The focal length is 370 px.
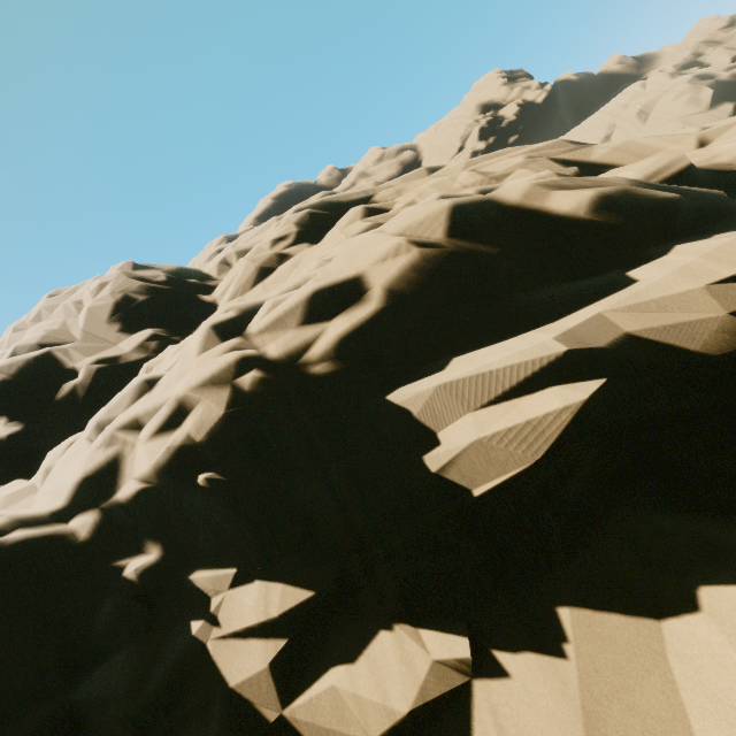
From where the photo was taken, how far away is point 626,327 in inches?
168

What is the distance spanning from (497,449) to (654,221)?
4429mm

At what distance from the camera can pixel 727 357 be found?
3.91 meters

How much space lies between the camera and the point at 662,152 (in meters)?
9.52

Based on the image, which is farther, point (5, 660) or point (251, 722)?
point (5, 660)

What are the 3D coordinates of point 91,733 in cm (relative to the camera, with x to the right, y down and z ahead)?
(-379, 501, 505)

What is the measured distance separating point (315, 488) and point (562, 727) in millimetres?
3667

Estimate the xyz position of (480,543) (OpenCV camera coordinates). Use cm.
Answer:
(131, 205, 431)

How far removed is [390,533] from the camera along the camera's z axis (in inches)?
192

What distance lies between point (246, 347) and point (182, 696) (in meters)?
4.65

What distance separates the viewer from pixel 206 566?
17.7ft

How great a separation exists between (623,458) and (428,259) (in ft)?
11.9

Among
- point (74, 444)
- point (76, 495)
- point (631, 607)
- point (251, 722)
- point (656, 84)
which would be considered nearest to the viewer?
point (631, 607)

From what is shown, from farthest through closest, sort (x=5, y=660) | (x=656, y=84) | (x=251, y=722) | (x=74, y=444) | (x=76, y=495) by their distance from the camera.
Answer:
(x=656, y=84)
(x=74, y=444)
(x=76, y=495)
(x=5, y=660)
(x=251, y=722)

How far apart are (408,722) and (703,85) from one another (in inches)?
2649

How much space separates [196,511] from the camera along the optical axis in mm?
5539

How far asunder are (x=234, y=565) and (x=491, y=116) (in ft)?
263

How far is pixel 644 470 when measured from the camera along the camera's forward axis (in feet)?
13.8

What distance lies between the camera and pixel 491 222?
6.04 m

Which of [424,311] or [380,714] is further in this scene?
[424,311]

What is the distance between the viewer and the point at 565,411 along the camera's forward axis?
12.5 feet

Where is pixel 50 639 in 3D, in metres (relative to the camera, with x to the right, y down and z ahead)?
(-4.77, 4.08, 5.52)
